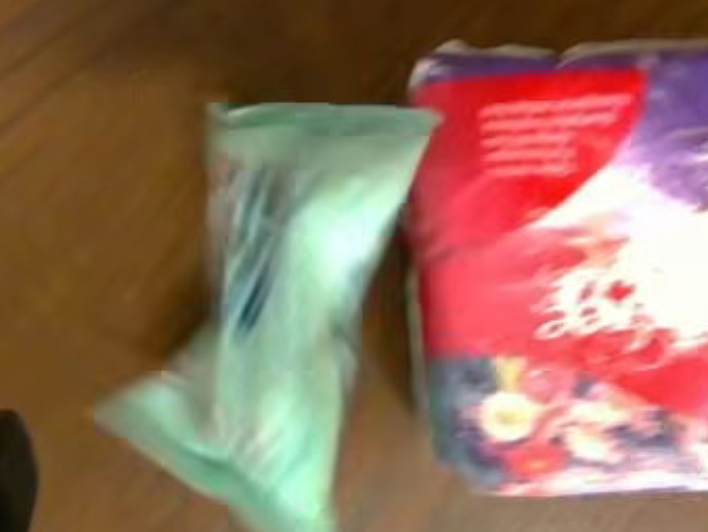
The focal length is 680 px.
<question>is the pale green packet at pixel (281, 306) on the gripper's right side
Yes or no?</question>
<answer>no</answer>
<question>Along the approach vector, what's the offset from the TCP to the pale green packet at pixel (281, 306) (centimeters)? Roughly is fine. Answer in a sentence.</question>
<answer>In the gripper's forward direction, the gap from the tips to the pale green packet at pixel (281, 306) measures 8 cm.</answer>
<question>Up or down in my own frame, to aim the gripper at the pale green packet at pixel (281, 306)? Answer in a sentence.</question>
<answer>For pointing at the pale green packet at pixel (281, 306), the required vertical shift in the end effector's frame is down.</answer>
